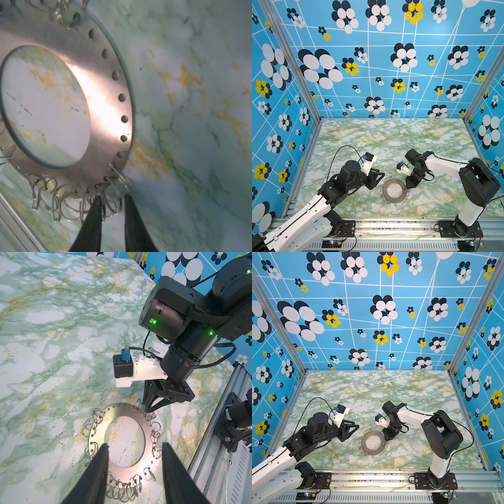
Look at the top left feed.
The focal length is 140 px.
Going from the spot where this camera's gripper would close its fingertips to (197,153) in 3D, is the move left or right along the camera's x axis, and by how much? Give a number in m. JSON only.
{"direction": "right", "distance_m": 0.048}

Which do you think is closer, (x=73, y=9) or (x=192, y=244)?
(x=73, y=9)

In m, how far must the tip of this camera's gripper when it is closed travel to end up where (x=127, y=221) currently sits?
0.028

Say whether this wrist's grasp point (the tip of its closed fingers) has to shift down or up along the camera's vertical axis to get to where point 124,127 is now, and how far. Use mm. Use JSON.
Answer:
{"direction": "up", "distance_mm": 48}

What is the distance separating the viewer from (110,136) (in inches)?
3.48

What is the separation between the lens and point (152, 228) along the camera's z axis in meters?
0.105

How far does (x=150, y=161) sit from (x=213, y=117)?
39mm

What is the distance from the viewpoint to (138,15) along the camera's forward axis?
6.5cm

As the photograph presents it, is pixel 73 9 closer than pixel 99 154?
Yes

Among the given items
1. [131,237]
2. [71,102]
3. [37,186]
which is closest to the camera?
[131,237]

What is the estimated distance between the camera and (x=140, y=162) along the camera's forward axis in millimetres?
90

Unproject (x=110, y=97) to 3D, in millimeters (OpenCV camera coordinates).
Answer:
(-9, -15, 80)

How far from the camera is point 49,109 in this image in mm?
94

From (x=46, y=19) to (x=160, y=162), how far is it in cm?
10.0

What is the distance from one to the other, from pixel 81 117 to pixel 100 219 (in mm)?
60

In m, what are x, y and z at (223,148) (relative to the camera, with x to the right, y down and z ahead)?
(0.047, 0.010, 0.076)

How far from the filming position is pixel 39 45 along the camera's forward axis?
0.080 metres

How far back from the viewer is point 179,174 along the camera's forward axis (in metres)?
0.086

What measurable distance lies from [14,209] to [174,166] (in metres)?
0.188

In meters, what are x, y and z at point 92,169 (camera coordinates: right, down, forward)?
(-0.024, 0.029, 0.101)

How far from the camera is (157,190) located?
9.3cm

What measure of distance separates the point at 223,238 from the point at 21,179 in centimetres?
16.6

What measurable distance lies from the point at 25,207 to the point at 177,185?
16.1 centimetres

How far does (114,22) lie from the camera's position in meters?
0.068

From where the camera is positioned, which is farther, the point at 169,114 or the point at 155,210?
the point at 155,210

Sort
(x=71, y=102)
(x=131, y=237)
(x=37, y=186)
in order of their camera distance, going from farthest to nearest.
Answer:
(x=37, y=186) → (x=71, y=102) → (x=131, y=237)

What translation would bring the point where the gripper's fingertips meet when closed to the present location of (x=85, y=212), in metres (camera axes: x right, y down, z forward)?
(-0.024, 0.021, 0.024)
